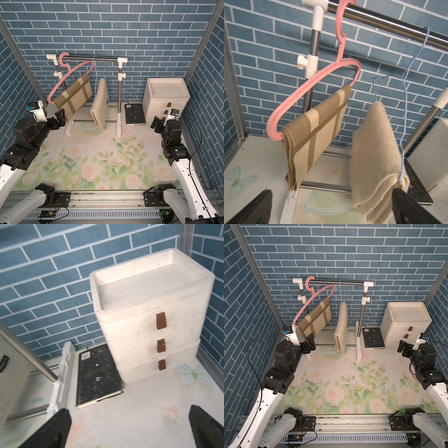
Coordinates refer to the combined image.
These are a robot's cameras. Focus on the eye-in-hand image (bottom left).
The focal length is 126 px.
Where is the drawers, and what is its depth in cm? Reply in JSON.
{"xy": [129, 332], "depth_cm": 29.3}
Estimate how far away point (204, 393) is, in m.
0.362
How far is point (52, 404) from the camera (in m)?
0.380
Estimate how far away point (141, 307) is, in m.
0.259
